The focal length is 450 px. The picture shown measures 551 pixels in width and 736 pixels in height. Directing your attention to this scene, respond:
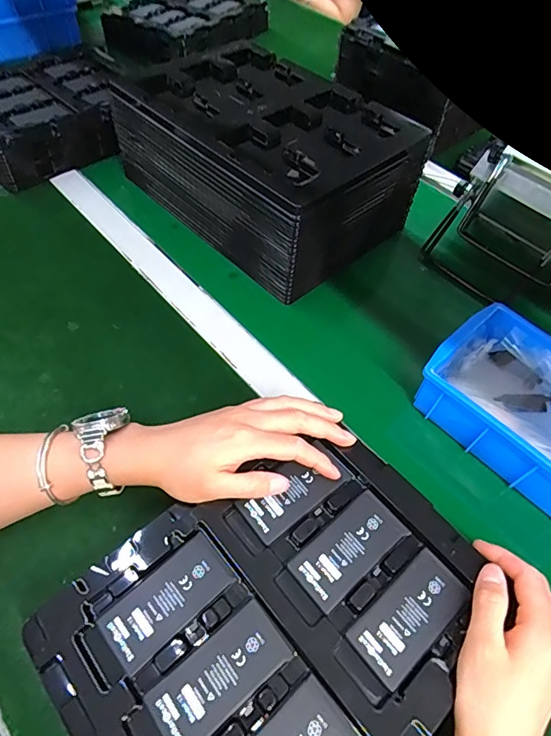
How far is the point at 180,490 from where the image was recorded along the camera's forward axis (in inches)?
13.56

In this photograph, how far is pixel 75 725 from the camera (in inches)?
10.68

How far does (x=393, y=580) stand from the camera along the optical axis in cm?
32.7

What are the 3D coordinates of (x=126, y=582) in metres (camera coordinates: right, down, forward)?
(-0.104, 0.150, 0.317)

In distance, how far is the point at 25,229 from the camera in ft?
1.879

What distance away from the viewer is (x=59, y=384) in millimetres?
449

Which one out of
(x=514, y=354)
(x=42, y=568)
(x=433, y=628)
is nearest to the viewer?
(x=433, y=628)

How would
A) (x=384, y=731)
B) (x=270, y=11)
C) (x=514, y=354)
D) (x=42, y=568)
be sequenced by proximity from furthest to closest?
(x=270, y=11), (x=514, y=354), (x=42, y=568), (x=384, y=731)

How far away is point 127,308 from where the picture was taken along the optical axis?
0.521 metres

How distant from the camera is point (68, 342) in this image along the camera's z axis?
483 millimetres

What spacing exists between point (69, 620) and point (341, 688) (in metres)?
0.182

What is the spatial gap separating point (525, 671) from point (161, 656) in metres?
0.225

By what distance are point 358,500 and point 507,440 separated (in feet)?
0.472

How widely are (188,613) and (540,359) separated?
0.402 m

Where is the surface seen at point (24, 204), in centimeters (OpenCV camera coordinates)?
(-33.9, -22.0, 61.2)

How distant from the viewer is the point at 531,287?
0.632 metres

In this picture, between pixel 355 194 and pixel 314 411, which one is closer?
pixel 314 411

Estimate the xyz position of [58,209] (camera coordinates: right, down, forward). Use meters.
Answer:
(-0.284, -0.208, 0.593)

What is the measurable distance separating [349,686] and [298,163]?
0.460 metres

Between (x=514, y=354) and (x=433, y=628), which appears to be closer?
(x=433, y=628)

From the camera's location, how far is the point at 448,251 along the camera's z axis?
0.682 m

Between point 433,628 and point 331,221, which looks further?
point 331,221

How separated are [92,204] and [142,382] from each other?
315 millimetres
